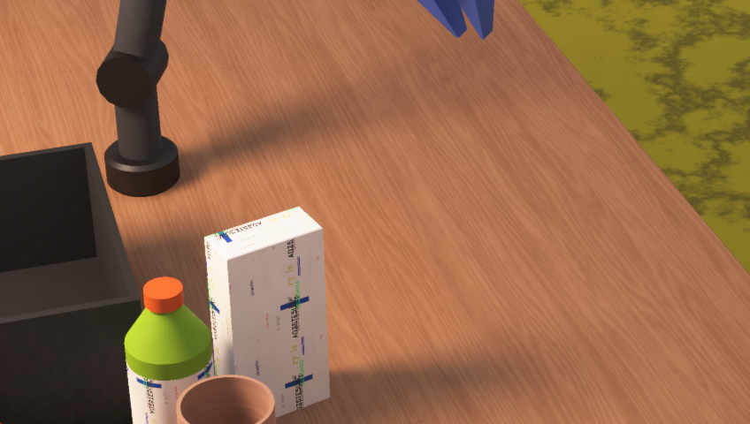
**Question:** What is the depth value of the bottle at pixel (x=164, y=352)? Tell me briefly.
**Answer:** 1.48m or so.

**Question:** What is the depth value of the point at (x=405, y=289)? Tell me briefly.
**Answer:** 1.75m or so.

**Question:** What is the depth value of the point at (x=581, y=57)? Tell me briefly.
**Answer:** 3.94m or so.

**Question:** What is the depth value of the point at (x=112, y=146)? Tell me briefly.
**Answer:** 1.91m or so.

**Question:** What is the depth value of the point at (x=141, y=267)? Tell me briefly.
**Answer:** 1.79m or so.

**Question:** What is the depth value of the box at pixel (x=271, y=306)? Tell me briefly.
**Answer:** 1.54m or so.

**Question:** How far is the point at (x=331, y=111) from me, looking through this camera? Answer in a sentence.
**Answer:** It's about 2.03m away.

